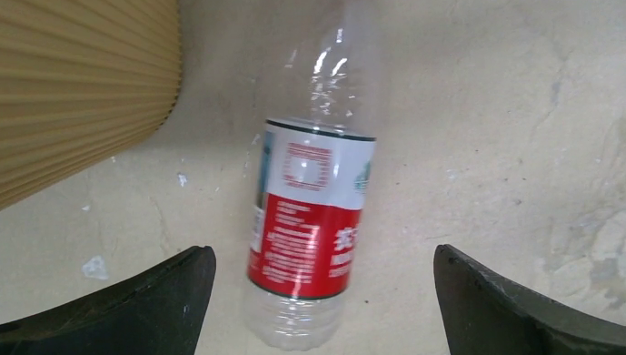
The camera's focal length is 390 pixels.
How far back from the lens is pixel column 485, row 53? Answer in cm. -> Approx. 25.3 centimetres.
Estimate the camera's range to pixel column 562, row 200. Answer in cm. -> Approx. 27.4 centimetres.
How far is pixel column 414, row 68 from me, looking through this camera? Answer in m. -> Approx. 0.253 metres.
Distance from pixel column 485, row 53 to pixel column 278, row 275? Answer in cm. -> Approx. 19.4 centimetres.
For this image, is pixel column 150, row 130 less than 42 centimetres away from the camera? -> Yep.
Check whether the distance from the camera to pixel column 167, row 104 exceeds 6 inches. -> Yep.
